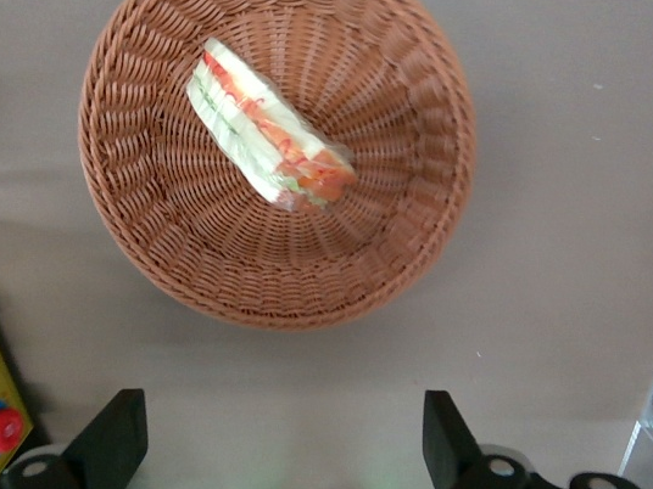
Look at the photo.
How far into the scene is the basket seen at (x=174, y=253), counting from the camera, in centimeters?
40.6 centimeters
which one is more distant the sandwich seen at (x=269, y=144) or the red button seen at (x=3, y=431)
the red button
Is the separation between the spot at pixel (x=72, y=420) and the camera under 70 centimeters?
yes
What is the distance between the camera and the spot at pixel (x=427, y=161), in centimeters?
37.7 centimeters
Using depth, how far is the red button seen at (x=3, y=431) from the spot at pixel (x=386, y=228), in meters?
0.408 meters
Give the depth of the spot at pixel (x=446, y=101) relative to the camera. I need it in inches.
13.3 inches
